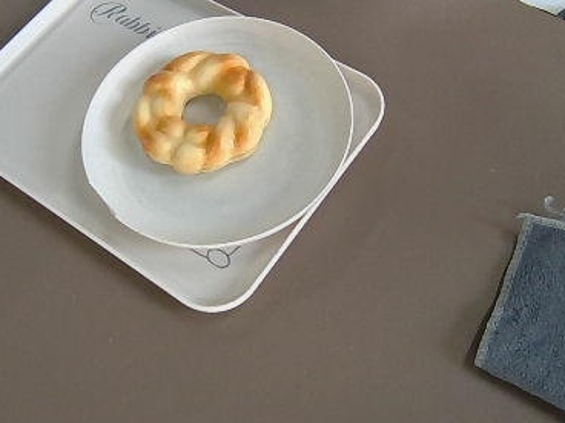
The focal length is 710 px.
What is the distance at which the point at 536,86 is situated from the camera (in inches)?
20.93

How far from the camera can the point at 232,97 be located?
52.3cm

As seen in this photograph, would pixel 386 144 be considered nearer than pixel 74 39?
Yes

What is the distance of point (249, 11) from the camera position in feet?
1.950

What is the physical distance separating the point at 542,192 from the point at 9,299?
1.240ft

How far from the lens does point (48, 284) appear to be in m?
0.498

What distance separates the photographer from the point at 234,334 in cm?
46.7

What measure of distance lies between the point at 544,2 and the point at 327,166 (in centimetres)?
34.3

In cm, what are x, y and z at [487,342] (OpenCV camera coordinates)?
(12.5, 8.0, 43.7)

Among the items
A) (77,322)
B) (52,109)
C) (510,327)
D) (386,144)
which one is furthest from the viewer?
(52,109)

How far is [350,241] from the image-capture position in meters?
0.489

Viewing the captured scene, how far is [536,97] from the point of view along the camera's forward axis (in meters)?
0.528

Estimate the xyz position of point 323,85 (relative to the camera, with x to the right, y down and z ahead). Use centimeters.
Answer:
(3.0, -9.4, 52.9)

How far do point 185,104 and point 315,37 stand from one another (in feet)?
0.397

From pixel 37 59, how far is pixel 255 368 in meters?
0.330

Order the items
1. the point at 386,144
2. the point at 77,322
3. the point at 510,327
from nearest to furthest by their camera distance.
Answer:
the point at 510,327
the point at 77,322
the point at 386,144

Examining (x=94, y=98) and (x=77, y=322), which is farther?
(x=94, y=98)

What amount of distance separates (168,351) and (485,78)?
30.7 cm

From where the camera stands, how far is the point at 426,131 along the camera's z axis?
52.4 cm

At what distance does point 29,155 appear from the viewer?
0.549m

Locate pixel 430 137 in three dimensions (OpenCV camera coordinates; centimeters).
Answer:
(10.7, -5.4, 52.1)

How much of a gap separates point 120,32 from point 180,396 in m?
0.316

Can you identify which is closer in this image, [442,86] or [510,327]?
[510,327]
